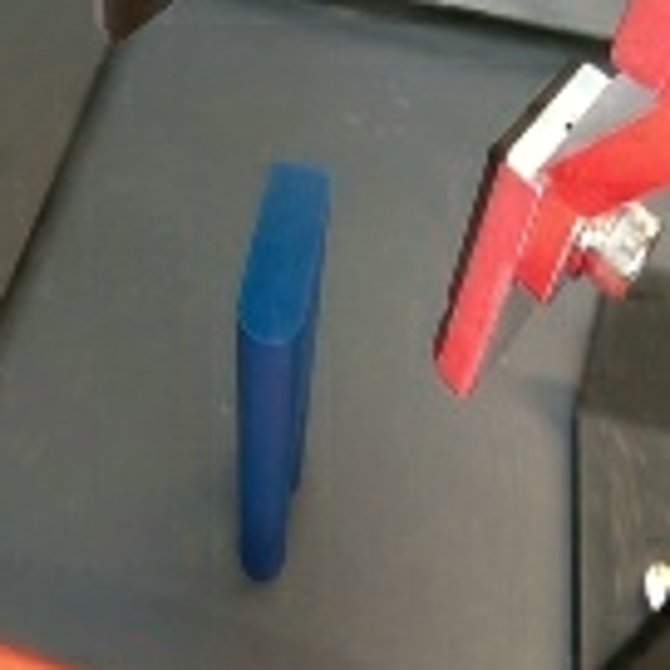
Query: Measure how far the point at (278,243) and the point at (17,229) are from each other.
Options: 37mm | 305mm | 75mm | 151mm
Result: 151mm
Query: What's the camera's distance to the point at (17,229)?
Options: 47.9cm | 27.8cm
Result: 27.8cm
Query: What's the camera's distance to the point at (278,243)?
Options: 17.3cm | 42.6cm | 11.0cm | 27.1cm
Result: 17.3cm
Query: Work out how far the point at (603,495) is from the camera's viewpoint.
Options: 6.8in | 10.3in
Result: 10.3in
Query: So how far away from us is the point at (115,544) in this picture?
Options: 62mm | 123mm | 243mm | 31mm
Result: 243mm
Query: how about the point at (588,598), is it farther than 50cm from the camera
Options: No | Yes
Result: No
